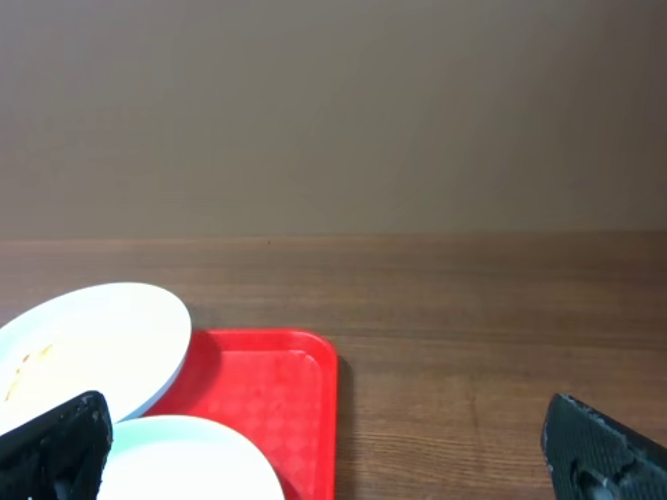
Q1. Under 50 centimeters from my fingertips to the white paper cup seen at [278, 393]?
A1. I can't answer that: there isn't a white paper cup in the photo.

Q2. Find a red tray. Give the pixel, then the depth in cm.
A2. [289, 375], 36.8 centimeters

